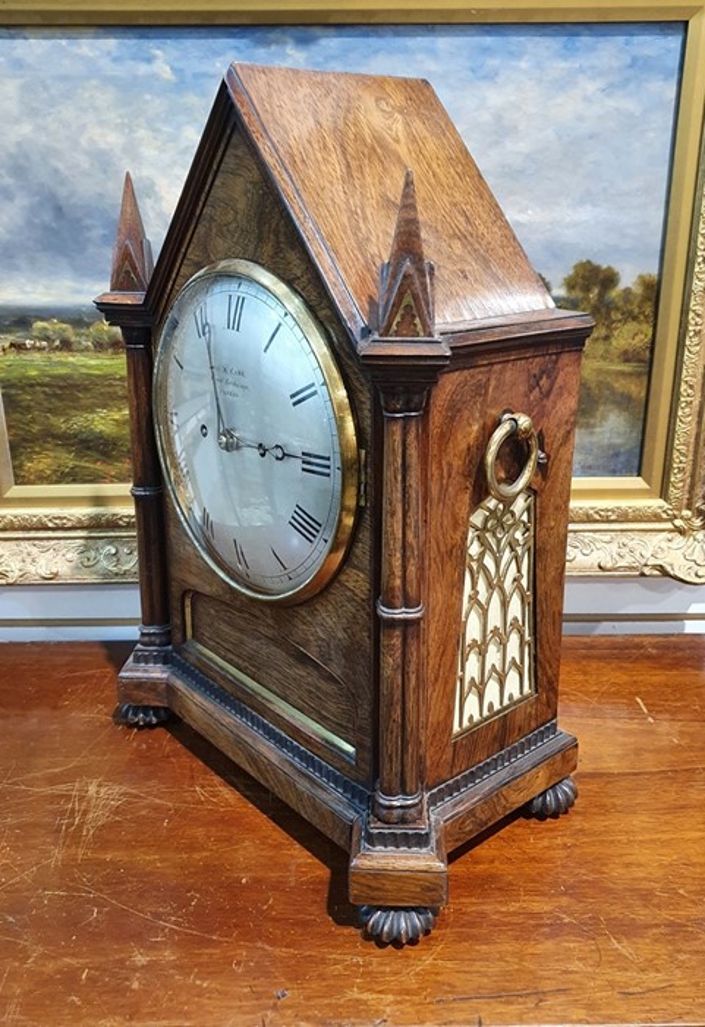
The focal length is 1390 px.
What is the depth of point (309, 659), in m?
0.765
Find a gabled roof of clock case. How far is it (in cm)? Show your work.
Pixel: (364, 185)
Endpoints: (220, 94), (551, 302)
Apparent size = √((551 − 220)² + (302 − 94)²) = 391 px
Physical size ≈ 20.3 cm
Distance = focal length × physical size / apparent size = 1390 × 20.3 / 391 = 72.2 cm
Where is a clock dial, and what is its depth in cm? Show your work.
Pixel: (255, 433)
Endpoints: (220, 263), (290, 597)
Apparent size = √((290 − 220)² + (597 − 263)²) = 341 px
Physical size ≈ 18.1 cm
Distance = focal length × physical size / apparent size = 1390 × 18.1 / 341 = 73.8 cm
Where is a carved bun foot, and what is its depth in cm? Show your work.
Pixel: (396, 923)
Endpoints: (361, 922), (434, 923)
Apparent size = √((434 − 361)² + (923 − 922)²) = 73 px
Physical size ≈ 3.7 cm
Distance = focal length × physical size / apparent size = 1390 × 3.7 / 73 = 70.5 cm
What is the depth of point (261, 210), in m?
0.712
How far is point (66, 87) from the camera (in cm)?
94.1
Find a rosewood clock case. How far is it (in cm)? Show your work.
Pixel: (431, 505)
Endpoints: (337, 77), (408, 939)
Apparent size = √((408 − 337)² + (939 − 77)²) = 865 px
Physical size ≈ 45.3 cm
Distance = focal length × physical size / apparent size = 1390 × 45.3 / 865 = 72.8 cm
